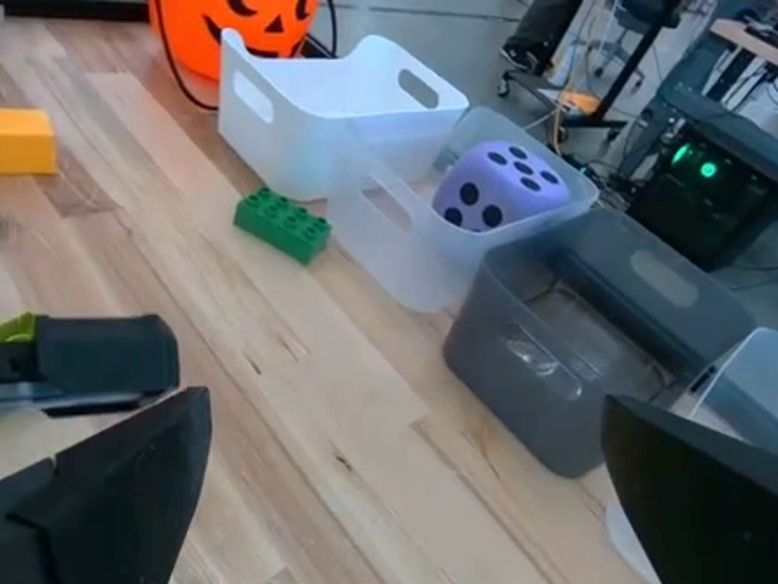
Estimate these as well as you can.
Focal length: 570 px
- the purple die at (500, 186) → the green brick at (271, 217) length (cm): 16.9
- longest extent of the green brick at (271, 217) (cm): 6.7
